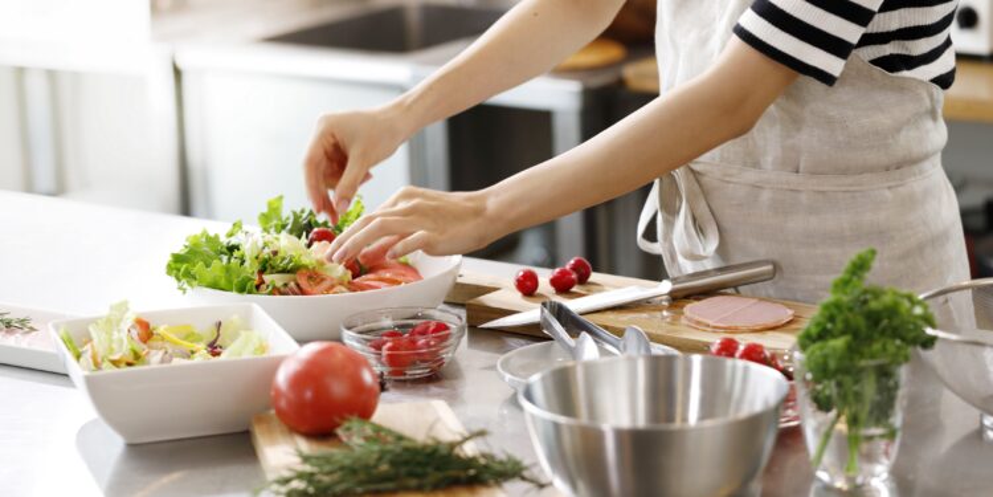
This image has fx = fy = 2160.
Which sits closer to the camera, the white square bowl seen at (182, 383) or the salad greens in white bowl seen at (306, 272), in this frame?
(A) the salad greens in white bowl
(B) the white square bowl
Answer:
B
farther from camera: the green leafy vegetable seen at (861, 353) or the spot at (834, 220)?
(A) the spot at (834, 220)
(B) the green leafy vegetable seen at (861, 353)
Answer:
A
How far apart are the metal tongs seen at (593, 335) and the green leafy vegetable seen at (861, 353) in real space, point to point?
(A) 57 centimetres
(B) 37 centimetres
Answer:
B
what depth is the metal tongs at
(A) 92 centimetres
(B) 178 centimetres
Answer:
B
